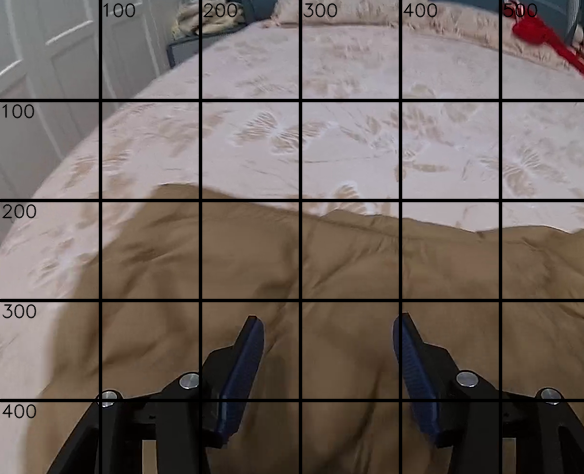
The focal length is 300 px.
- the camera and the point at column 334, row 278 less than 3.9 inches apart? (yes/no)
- No
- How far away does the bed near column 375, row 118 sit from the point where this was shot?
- Approximately 14.9 inches
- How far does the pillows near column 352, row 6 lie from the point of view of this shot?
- Approximately 36.3 inches
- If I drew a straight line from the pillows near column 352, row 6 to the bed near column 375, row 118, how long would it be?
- Approximately 37.2 inches
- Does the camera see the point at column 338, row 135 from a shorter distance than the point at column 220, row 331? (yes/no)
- No
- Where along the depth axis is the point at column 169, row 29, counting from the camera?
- Approximately 53.5 inches
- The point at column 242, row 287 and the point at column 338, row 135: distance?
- Approximately 9.7 inches
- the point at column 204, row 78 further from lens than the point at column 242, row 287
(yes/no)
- Yes
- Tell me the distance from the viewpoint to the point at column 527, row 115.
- Approximately 15.1 inches
